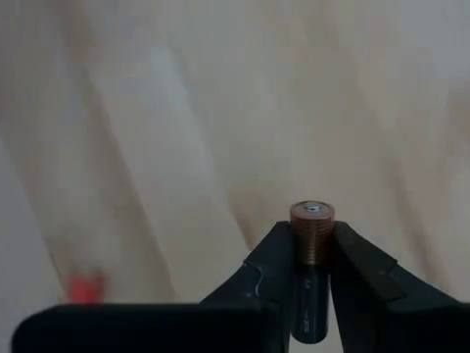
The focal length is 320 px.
the black-and-copper battery vertical alignment error from the tool axis, hand camera:
Up 0.5 in
the black-and-copper battery z-depth:
3.8 in
